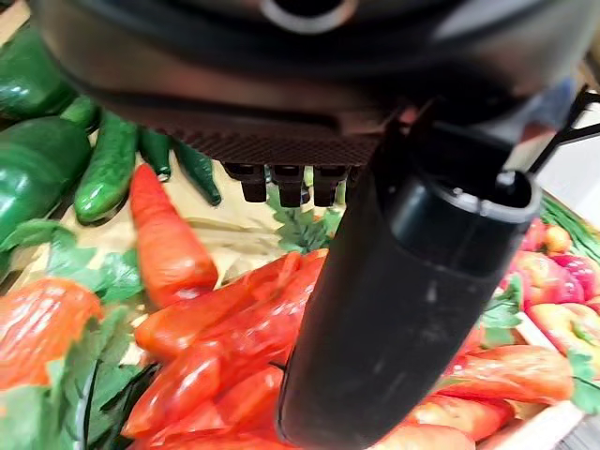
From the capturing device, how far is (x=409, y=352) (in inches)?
2.62

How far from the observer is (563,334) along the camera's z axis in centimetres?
24.0

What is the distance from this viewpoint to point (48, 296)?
12.5 cm

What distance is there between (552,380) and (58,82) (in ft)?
1.393

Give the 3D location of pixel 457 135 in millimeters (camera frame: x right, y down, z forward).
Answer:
(27, -19, 53)

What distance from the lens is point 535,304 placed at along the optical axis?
27.4 cm

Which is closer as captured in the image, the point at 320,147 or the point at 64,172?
the point at 320,147

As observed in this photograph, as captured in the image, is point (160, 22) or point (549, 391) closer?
point (160, 22)

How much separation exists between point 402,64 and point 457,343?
0.058 m

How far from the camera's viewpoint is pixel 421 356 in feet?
0.218

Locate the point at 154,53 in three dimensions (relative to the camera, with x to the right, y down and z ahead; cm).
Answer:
(-2.5, -2.8, 4.4)

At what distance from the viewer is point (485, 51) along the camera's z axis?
4.3 centimetres

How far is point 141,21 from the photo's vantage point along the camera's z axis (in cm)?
4.0

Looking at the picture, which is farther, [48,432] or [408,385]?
[48,432]

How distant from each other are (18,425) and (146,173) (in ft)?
0.617

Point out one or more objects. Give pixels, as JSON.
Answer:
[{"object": "carrots", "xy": [224, 337]}]

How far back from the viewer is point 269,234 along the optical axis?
255mm

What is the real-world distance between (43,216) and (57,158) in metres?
0.045
